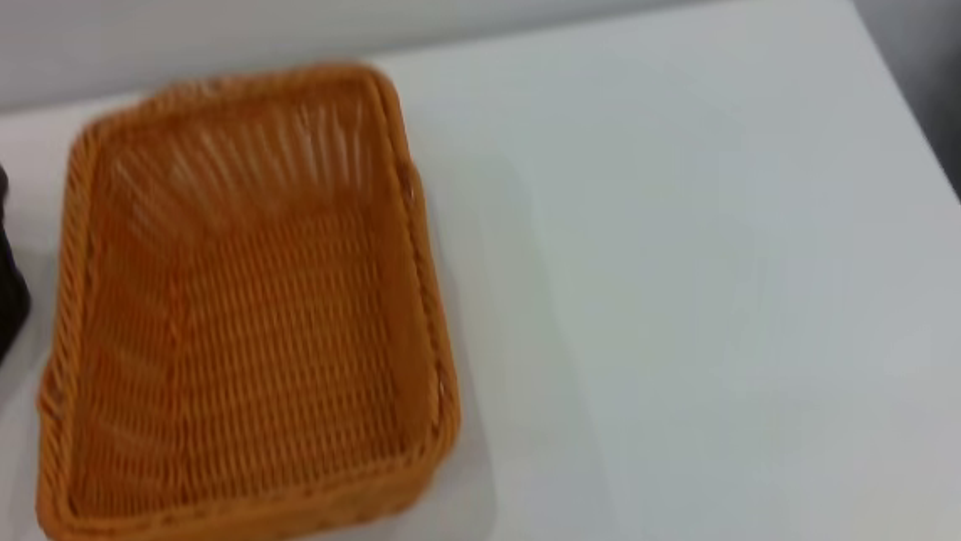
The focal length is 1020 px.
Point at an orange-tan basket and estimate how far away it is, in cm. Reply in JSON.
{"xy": [246, 306], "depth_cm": 60.8}
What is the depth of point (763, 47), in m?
0.72
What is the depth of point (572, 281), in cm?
60.8
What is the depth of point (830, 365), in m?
0.56
